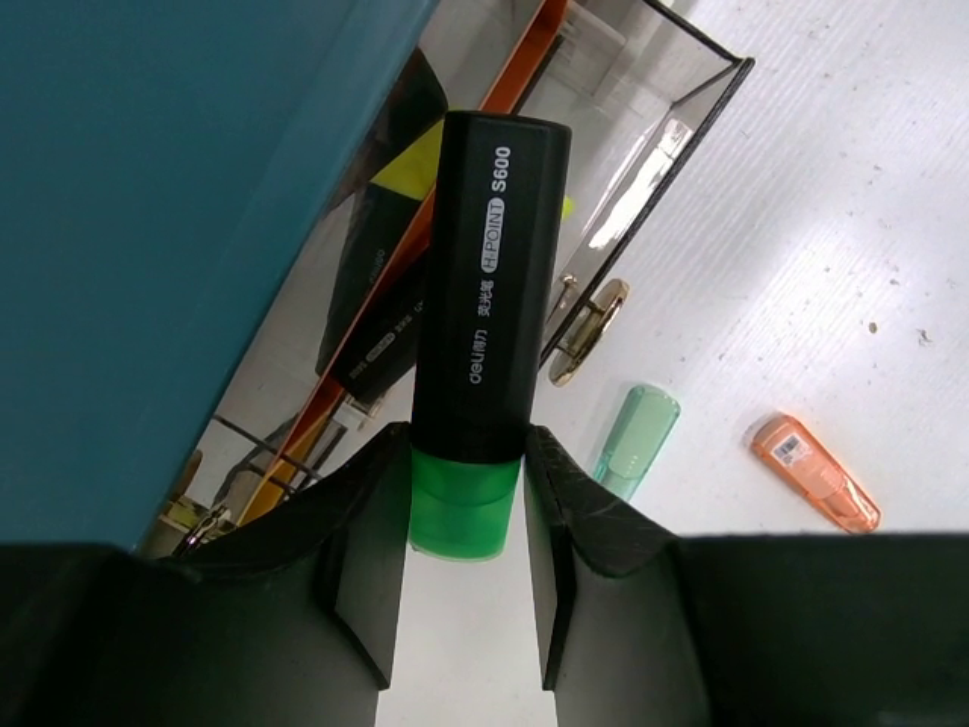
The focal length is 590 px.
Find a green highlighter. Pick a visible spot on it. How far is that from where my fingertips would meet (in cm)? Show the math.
Where the fingertips would meet: at (465, 436), depth ≈ 14.9 cm
Green highlighter: at (503, 167), depth ≈ 10.8 cm
Ahead = object depth − fingertip depth = 10.8 − 14.9 = -4.1 cm
Right of the fingertips ≈ 0.9 cm
Down from the fingertips ≈ -5.4 cm
Straight-line distance = √(ahead² + right² + down²) = √((-4.1)² + 0.9² + (-5.4)²) = 6.8 cm
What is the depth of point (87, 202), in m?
0.07
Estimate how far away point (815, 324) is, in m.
0.30
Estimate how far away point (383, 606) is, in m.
0.12
